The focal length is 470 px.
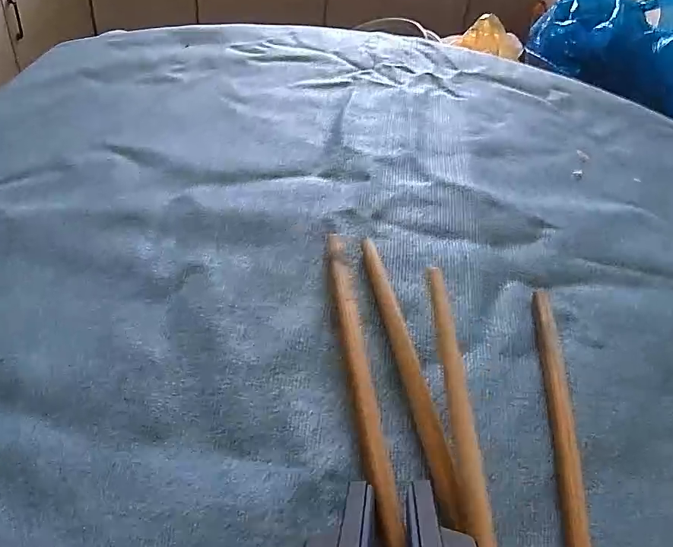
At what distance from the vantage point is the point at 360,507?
0.096m

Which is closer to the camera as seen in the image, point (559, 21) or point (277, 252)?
point (277, 252)

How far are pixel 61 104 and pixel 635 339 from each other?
1.153 feet

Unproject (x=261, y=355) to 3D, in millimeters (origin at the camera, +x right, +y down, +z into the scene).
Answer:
(-24, 26, 149)

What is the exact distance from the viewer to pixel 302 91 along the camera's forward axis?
0.261 meters

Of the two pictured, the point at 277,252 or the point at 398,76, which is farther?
the point at 398,76

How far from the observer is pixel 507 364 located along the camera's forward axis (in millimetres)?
152

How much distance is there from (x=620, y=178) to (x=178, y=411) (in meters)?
0.263

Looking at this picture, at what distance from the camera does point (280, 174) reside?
0.683 feet

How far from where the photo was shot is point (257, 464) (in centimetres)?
12.5

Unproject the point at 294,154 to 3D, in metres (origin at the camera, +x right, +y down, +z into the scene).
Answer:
(-0.021, -0.058, 0.219)

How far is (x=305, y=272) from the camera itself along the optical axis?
0.564 ft

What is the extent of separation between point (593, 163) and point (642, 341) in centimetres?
12.8

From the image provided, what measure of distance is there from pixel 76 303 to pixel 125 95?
0.164m

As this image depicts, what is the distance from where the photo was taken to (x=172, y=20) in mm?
1186

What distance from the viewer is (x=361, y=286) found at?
170 mm

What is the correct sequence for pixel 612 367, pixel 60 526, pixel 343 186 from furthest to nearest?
pixel 343 186 → pixel 612 367 → pixel 60 526

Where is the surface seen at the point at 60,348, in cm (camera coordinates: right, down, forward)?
(-10.1, 2.2, 14.7)

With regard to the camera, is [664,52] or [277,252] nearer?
[277,252]

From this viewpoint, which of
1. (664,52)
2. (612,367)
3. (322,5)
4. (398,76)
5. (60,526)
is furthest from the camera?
(322,5)

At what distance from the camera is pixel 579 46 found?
0.495m

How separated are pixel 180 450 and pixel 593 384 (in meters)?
0.144

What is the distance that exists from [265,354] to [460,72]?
24.7 centimetres
